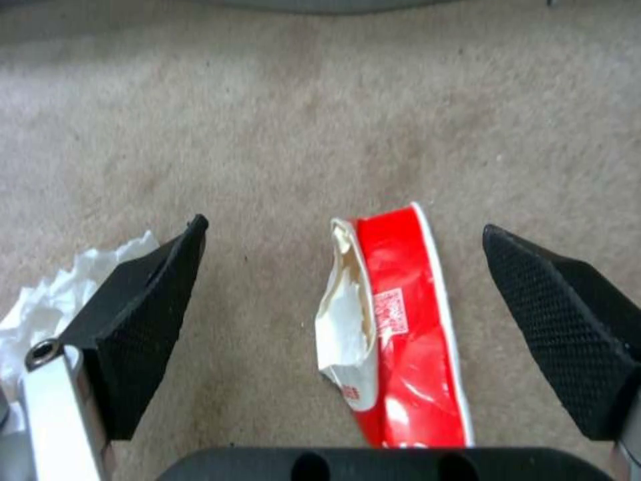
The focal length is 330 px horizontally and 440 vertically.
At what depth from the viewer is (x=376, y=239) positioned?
259 mm

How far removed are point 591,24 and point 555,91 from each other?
0.10 metres

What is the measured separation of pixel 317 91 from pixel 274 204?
0.420 feet

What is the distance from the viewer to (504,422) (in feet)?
0.74

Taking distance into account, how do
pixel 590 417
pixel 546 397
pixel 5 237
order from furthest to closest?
pixel 5 237
pixel 546 397
pixel 590 417

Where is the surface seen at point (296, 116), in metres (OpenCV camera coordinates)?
(-0.032, -0.114, 0.387)

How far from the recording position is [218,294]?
0.31m

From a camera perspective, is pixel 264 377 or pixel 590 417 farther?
pixel 264 377

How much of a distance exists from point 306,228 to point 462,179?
0.15 metres

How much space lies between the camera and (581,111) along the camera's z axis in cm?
31.8

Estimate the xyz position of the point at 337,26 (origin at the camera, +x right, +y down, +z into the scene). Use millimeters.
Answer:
(19, -221, 438)

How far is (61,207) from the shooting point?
392 millimetres

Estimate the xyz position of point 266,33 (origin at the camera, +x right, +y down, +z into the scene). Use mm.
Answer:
(-81, -225, 459)

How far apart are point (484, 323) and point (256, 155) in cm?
26.6

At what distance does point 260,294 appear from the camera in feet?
0.99

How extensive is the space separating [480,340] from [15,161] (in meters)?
0.59

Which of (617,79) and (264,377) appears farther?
(617,79)

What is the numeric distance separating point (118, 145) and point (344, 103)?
0.969ft

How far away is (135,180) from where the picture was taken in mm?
389

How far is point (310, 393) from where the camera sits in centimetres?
25.8

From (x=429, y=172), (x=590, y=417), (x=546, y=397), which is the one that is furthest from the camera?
(x=429, y=172)

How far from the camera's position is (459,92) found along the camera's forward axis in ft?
1.17

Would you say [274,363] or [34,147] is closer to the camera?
[274,363]
